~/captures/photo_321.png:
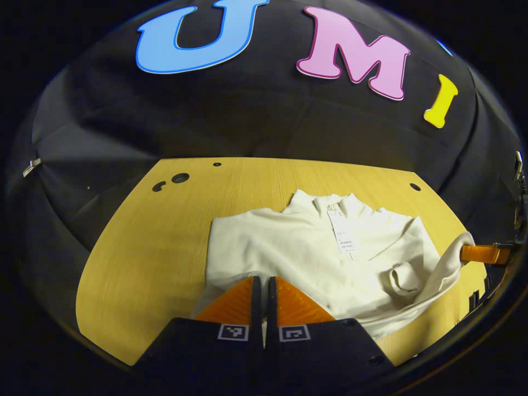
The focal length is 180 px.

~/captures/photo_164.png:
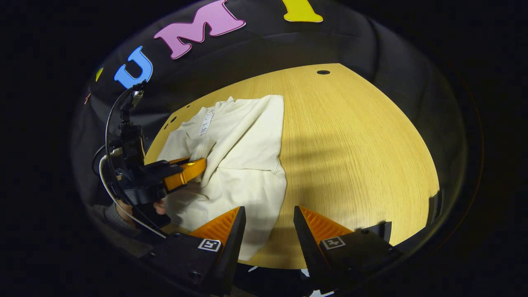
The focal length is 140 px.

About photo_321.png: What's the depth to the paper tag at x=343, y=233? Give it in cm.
32.0 cm.
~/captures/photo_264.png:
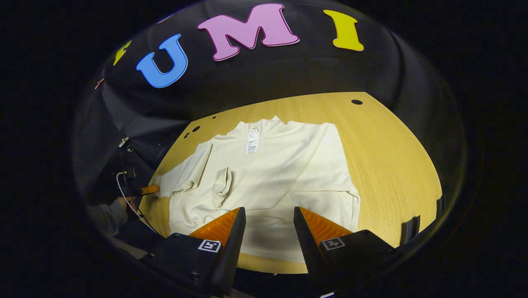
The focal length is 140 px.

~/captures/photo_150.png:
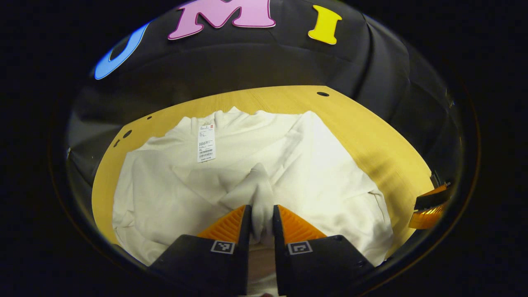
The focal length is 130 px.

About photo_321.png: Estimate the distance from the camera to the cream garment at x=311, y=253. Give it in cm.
26.8 cm.
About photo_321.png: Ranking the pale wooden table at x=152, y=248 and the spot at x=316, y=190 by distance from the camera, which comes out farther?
The spot at x=316, y=190.
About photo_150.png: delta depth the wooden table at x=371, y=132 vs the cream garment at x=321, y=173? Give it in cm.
8.6 cm.
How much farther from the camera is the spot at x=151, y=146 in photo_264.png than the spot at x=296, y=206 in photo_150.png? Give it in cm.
51.4 cm.
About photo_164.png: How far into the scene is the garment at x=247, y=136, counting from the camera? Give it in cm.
30.3 cm.
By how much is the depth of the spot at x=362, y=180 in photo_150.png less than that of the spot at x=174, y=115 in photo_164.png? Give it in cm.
52.6 cm.
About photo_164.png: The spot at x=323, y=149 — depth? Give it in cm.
22.1 cm.
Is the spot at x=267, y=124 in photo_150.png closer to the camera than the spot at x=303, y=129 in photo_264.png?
Yep.
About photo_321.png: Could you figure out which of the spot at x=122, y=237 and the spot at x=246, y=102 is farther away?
The spot at x=246, y=102.
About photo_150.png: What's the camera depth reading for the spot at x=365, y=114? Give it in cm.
36.2 cm.
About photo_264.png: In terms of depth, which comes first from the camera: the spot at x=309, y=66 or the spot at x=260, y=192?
The spot at x=260, y=192.
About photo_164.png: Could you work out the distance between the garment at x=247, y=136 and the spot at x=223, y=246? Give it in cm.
26.3 cm.
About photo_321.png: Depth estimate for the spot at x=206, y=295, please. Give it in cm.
21.1 cm.
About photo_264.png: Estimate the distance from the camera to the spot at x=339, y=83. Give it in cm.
51.9 cm.
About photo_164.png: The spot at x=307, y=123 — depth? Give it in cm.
27.1 cm.
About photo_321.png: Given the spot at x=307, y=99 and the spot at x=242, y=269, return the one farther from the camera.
The spot at x=307, y=99.
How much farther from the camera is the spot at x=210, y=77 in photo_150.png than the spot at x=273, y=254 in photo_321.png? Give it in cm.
12.3 cm.
